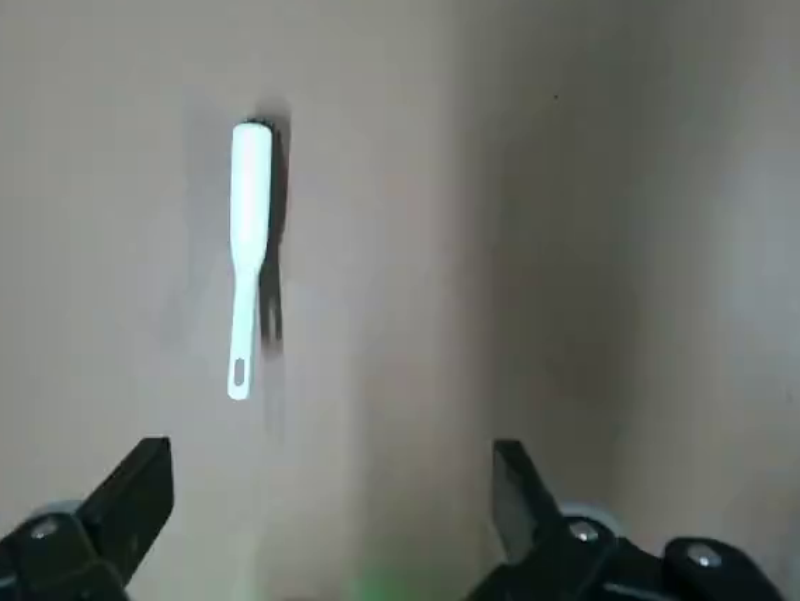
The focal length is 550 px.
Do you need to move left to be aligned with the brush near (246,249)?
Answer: yep
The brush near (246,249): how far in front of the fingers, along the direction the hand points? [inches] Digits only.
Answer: 16.2
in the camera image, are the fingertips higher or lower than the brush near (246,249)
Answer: lower
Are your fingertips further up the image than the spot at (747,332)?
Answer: nope
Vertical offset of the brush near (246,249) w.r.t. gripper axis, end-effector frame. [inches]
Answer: 0.9 up
